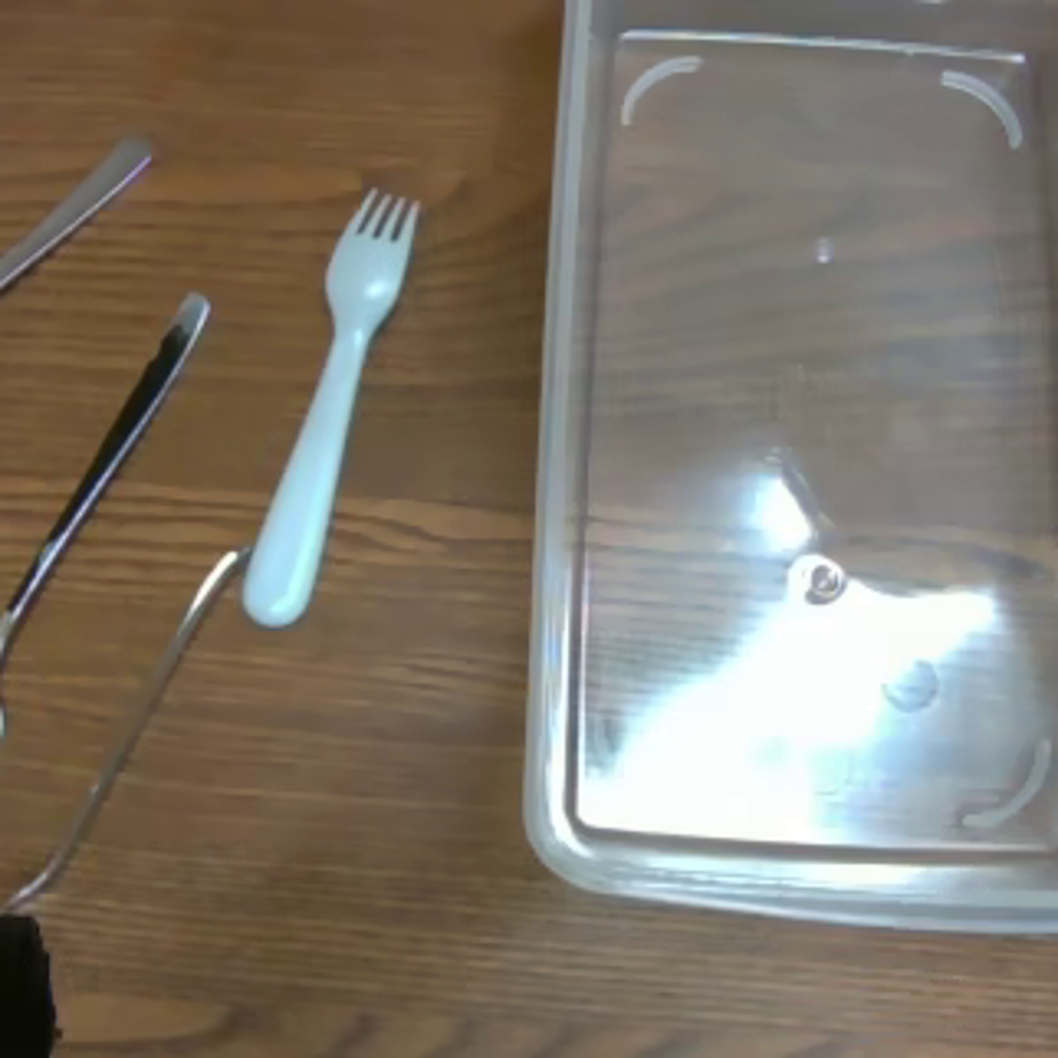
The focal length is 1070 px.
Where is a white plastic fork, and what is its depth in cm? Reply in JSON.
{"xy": [363, 280], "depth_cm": 36.7}
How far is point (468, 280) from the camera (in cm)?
37.5
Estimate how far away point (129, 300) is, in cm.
37.0
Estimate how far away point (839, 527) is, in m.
0.358
